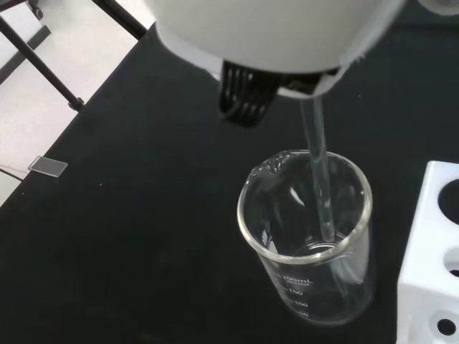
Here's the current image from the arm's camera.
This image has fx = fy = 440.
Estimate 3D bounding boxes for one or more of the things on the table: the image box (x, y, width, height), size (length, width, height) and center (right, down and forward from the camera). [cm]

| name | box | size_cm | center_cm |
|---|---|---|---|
| clear glass beaker | [237, 150, 138, 175] | [6.5, 6.5, 9.7] | [5.0, 4.4, 25.5] |

